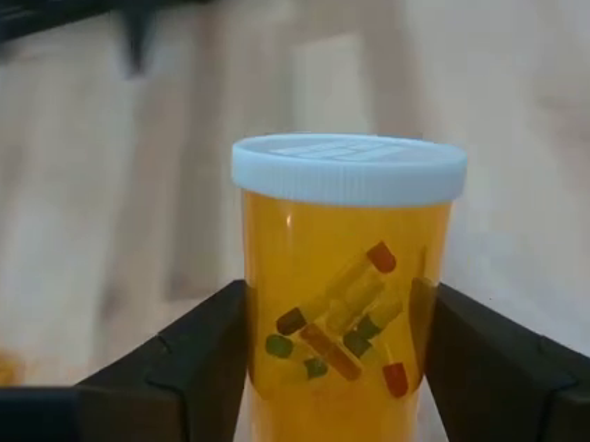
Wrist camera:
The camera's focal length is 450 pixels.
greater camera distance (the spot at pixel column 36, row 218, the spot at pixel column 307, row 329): The spot at pixel column 36, row 218.
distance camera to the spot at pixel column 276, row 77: 32.2 cm.
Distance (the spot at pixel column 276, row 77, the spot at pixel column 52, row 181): 18.5 cm.
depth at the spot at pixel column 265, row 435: 9.6 cm.
